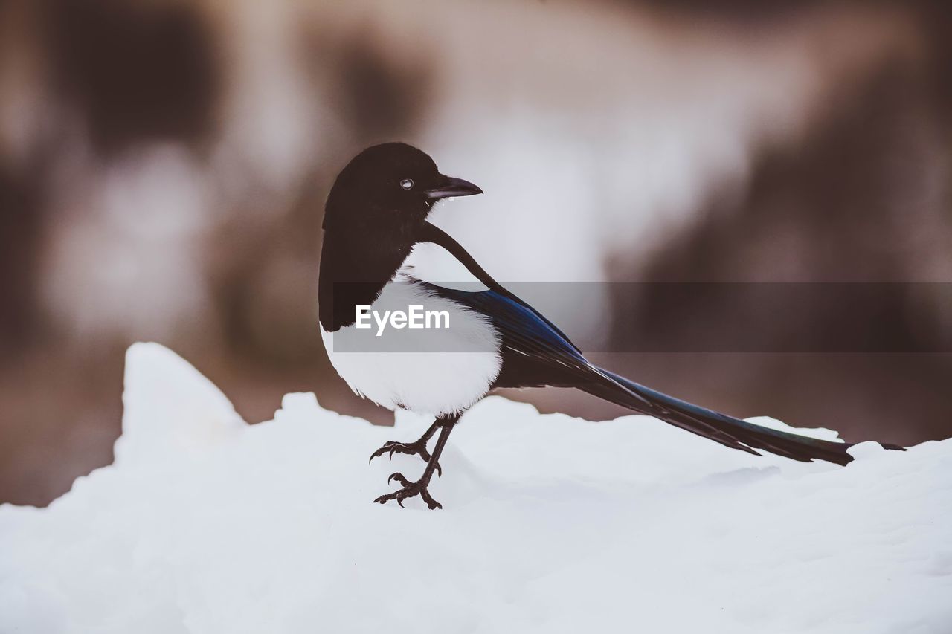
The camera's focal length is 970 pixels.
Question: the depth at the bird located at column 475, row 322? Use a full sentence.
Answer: The depth at the bird located at column 475, row 322 is 60.5 centimeters.

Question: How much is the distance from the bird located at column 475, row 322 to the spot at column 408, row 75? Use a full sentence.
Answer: From the bird located at column 475, row 322 to the spot at column 408, row 75 it is 22.4 centimeters.

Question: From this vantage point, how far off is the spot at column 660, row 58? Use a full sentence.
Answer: The camera sees the spot at column 660, row 58 at a depth of 73.0 centimeters.

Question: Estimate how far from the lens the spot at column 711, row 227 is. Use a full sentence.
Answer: By my estimate, the spot at column 711, row 227 is 73.3 centimeters from the camera.

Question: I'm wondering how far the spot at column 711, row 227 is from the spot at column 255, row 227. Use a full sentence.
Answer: Between the spot at column 255, row 227 and the spot at column 711, row 227, the distance is 34.1 centimeters.

